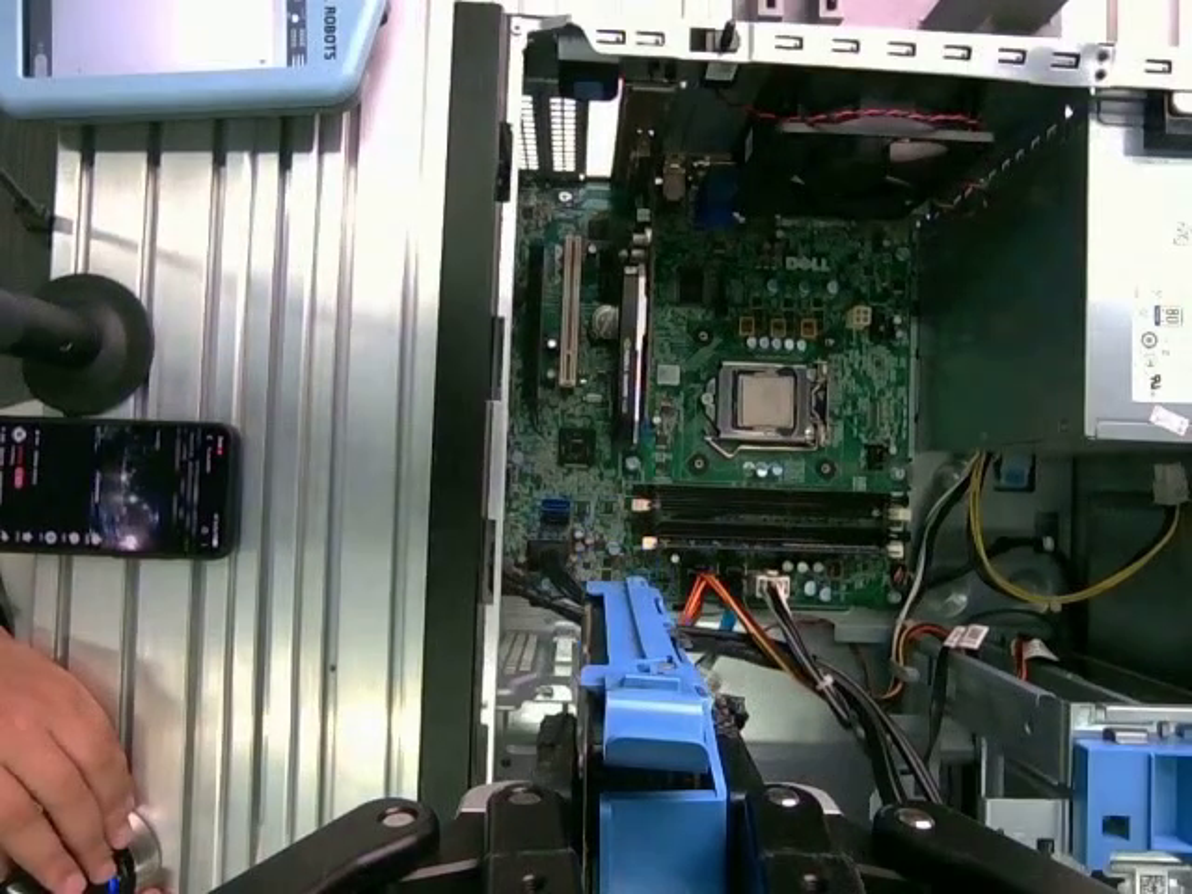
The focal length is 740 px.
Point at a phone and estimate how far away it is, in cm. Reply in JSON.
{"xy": [131, 488], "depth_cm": 42.5}
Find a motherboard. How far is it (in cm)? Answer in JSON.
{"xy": [710, 395], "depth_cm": 42.8}
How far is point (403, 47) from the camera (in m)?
0.449
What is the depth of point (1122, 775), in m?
0.277
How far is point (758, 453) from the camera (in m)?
0.432
